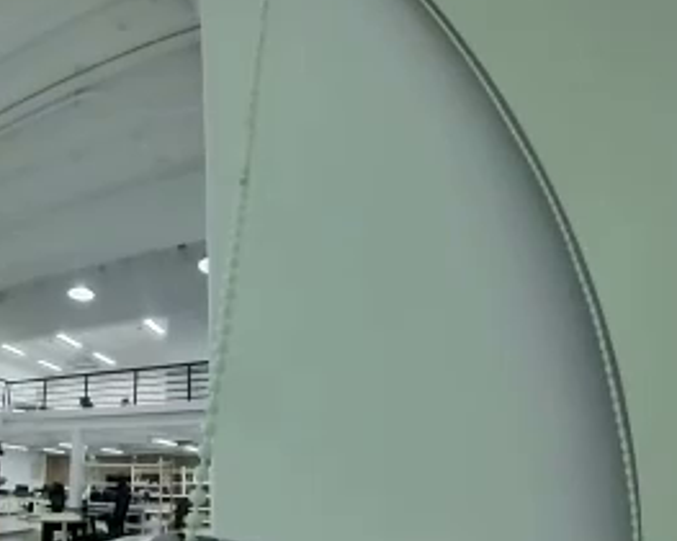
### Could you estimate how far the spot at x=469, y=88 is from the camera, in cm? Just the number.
27.1

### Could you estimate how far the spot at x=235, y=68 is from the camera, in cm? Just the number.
31.7

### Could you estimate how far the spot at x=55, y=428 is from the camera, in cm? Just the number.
335.1

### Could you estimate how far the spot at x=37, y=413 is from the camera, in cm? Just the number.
332.5

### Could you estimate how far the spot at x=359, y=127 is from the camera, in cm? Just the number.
26.5

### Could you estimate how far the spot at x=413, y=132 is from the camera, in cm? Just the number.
25.8

